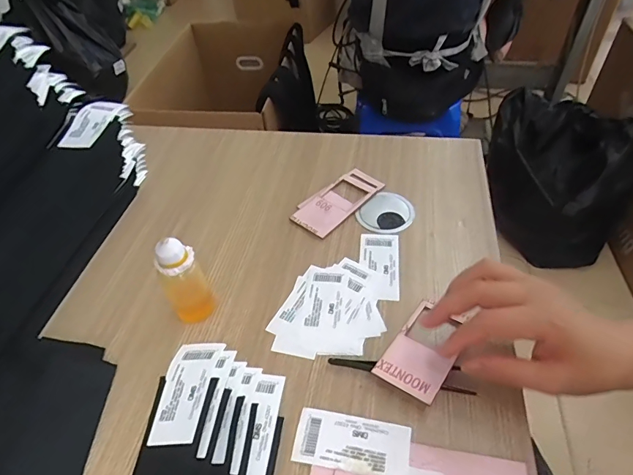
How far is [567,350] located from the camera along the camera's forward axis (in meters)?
0.28

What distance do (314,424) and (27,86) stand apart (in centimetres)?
43.9

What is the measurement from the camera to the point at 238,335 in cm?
38.4

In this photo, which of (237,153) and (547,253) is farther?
(547,253)

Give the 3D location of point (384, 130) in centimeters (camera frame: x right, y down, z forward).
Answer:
(19.5, -30.6, 122.9)

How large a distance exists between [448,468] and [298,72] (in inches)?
50.39

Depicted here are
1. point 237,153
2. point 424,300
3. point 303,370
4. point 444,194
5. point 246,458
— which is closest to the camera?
point 246,458

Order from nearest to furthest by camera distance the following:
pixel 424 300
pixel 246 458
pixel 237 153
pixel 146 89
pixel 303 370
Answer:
pixel 246 458, pixel 303 370, pixel 424 300, pixel 237 153, pixel 146 89

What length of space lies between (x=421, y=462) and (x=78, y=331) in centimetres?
31.5

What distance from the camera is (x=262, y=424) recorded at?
1.068 ft

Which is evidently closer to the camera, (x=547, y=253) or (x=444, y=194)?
(x=444, y=194)

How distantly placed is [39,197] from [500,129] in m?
1.24

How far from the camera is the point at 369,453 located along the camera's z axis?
0.31m

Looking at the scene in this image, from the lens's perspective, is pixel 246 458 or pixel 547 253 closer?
pixel 246 458

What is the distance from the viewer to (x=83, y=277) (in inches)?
17.77

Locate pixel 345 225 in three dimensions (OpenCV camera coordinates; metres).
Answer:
(0.031, -0.014, 0.470)

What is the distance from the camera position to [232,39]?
1.55m

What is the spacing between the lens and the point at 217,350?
359 millimetres

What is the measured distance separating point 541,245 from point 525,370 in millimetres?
1112

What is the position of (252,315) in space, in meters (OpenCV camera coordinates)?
(-0.059, 0.073, 0.400)

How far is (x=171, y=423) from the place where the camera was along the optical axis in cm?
31.6

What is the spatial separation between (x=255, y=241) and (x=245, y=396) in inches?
7.02

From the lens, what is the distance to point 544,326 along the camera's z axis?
0.29m
